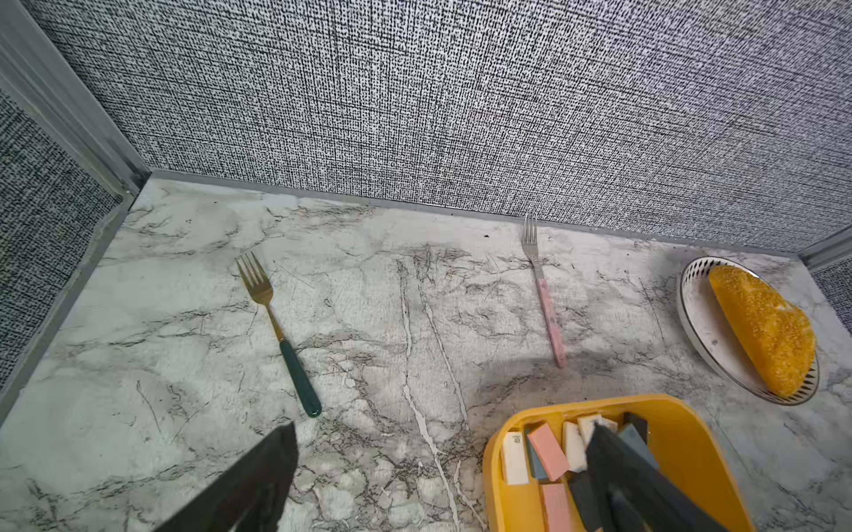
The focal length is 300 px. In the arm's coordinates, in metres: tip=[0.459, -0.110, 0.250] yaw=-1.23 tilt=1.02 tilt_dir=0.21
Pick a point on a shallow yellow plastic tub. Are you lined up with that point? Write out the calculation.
Shallow yellow plastic tub: pixel (681, 444)
Going straight down, the gripper lands at: (386, 452)
Gap right in the picture ≈ 0.308 m
Gap up in the picture ≈ 0.005 m
Picture right, in the arm's axes = (cos(yaw), sin(yaw)) = (cos(-1.23), sin(-1.23)) = (0.334, -0.942)
Picture up, in the arm's axes = (-sin(yaw), cos(yaw)) = (0.942, 0.334)
Move = gap right × picture right + gap up × picture up = 0.308 × (0.334, -0.942) + 0.005 × (0.942, 0.334) = (0.108, -0.288) m
Goal = tip + move = (0.459, -0.110) + (0.108, -0.288) = (0.567, -0.398) m
Length of the move = √(0.108² + (-0.288)²) = 0.308 m
Lined up (within 0.02 m)? 0.308 ≥ 0.02, so no
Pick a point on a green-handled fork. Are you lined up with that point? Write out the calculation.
Green-handled fork: pixel (255, 279)
Going straight down, the gripper lands at: (386, 452)
Gap right in the picture ≈ -0.163 m
Gap up in the picture ≈ 0.162 m
Picture right, in the arm's axes = (cos(yaw), sin(yaw)) = (cos(-1.23), sin(-1.23)) = (0.334, -0.942)
Picture up, in the arm's axes = (-sin(yaw), cos(yaw)) = (0.942, 0.334)
Move = gap right × picture right + gap up × picture up = -0.163 × (0.334, -0.942) + 0.162 × (0.942, 0.334) = (0.098, 0.208) m
Goal = tip + move = (0.459, -0.110) + (0.098, 0.208) = (0.557, 0.098) m
Length of the move = √(0.098² + 0.208²) = 0.230 m
Lined up (within 0.02 m)? 0.230 ≥ 0.02, so no
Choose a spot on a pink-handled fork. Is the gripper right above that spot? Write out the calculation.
Pink-handled fork: pixel (530, 226)
Going straight down, the gripper lands at: (386, 452)
Gap right in the picture ≈ 0.198 m
Gap up in the picture ≈ 0.283 m
Picture right, in the arm's axes = (cos(yaw), sin(yaw)) = (cos(-1.23), sin(-1.23)) = (0.334, -0.942)
Picture up, in the arm's axes = (-sin(yaw), cos(yaw)) = (0.942, 0.334)
Move = gap right × picture right + gap up × picture up = 0.198 × (0.334, -0.942) + 0.283 × (0.942, 0.334) = (0.333, -0.092) m
Goal = tip + move = (0.459, -0.110) + (0.333, -0.092) = (0.792, -0.202) m
Length of the move = √(0.333² + (-0.092)²) = 0.345 m
Lined up (within 0.02 m)? 0.345 ≥ 0.02, so no
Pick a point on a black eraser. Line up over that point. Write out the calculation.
Black eraser: pixel (631, 418)
Going straight down, the gripper lands at: (386, 452)
Gap right in the picture ≈ 0.262 m
Gap up in the picture ≈ 0.029 m
Picture right, in the arm's axes = (cos(yaw), sin(yaw)) = (cos(-1.23), sin(-1.23)) = (0.334, -0.942)
Picture up, in the arm's axes = (-sin(yaw), cos(yaw)) = (0.942, 0.334)
Move = gap right × picture right + gap up × picture up = 0.262 × (0.334, -0.942) + 0.029 × (0.942, 0.334) = (0.115, -0.237) m
Goal = tip + move = (0.459, -0.110) + (0.115, -0.237) = (0.574, -0.347) m
Length of the move = √(0.115² + (-0.237)²) = 0.263 m
Lined up to begin with (within 0.02 m)? 0.263 ≥ 0.02, so no
